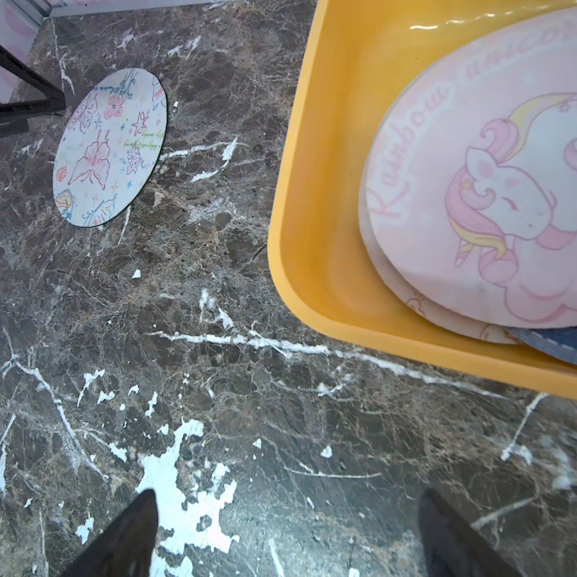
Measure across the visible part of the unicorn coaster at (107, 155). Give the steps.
Real span ≈ 18.2 cm
Edge pixels: (77, 225), (142, 69)
Apparent span = sqrt((142 - 77)^2 + (225 - 69)^2) = 169 px
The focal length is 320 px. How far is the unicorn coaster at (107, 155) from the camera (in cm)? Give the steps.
Depth = focal length * real span / apparent span = 320 * 18.2 / 169 = 34.5 cm
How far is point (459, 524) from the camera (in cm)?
7.4
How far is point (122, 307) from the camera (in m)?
0.315
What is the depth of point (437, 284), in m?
0.193
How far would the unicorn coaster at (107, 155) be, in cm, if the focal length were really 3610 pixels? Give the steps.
Depth = focal length * real span / apparent span = 3610 * 18.2 / 169 = 388.8 cm
